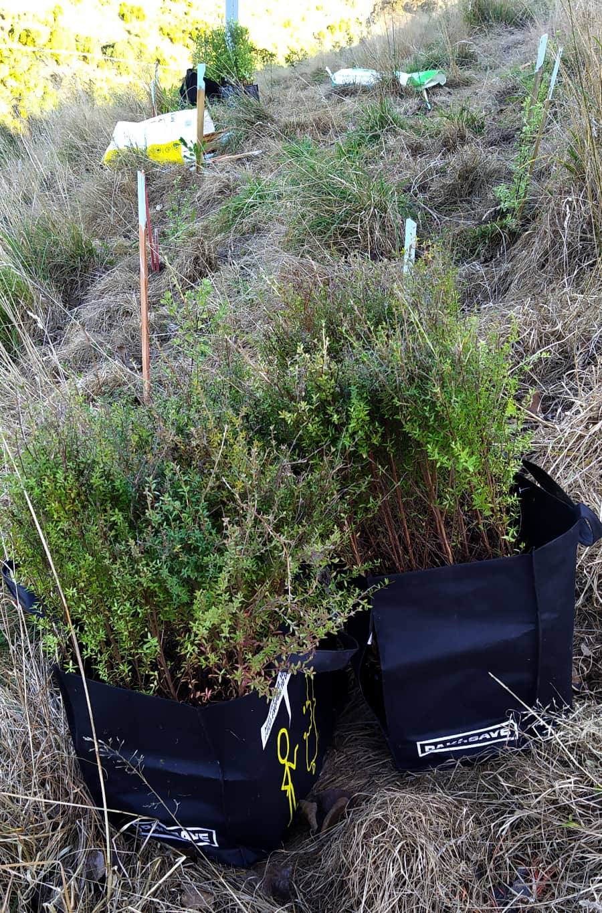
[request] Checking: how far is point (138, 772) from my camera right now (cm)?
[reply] Maybe 200.4 cm.
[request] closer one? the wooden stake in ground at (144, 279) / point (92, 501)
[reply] Point (92, 501) is in front.
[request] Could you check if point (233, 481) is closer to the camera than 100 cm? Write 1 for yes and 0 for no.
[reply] 0
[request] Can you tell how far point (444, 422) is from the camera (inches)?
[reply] Looks like 80.0 in.
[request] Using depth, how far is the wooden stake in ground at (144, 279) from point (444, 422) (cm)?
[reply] Straight line: 104.1 cm.
